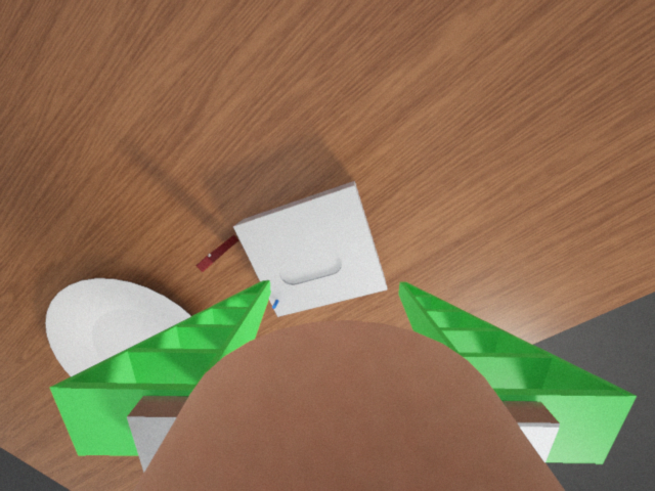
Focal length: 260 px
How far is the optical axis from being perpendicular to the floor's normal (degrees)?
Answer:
68 deg
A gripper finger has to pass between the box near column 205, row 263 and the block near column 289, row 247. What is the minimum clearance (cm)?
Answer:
1.6cm
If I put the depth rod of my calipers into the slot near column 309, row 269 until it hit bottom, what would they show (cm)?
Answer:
0.3cm
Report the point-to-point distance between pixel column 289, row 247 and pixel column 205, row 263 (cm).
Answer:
7.7cm
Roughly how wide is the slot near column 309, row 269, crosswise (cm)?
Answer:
2.6cm
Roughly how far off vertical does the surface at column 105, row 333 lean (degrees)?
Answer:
90 deg
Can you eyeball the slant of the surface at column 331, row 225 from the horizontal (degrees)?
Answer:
0 deg
